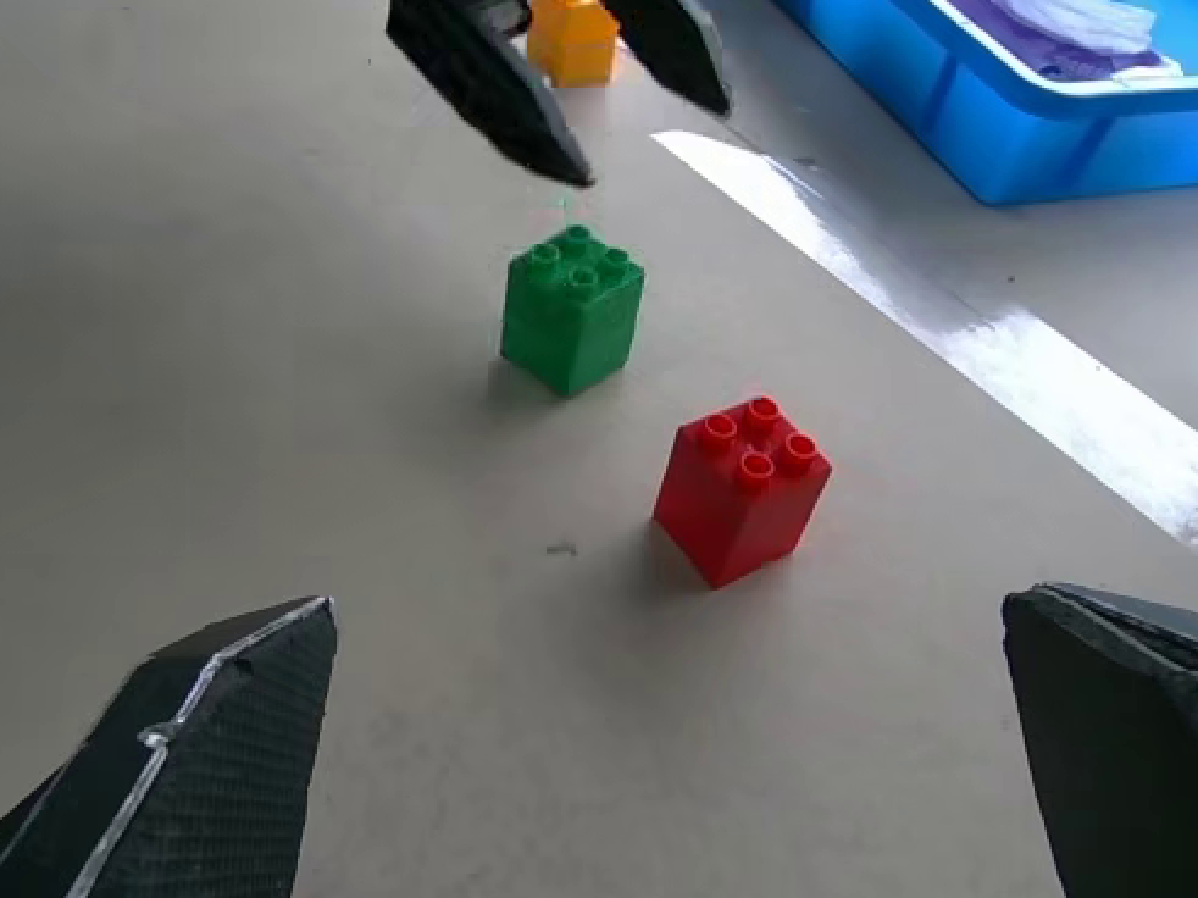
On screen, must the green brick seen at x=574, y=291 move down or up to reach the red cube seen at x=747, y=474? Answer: Down
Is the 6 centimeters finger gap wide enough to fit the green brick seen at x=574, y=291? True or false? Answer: True
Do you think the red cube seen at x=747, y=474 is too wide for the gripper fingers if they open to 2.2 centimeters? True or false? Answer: True
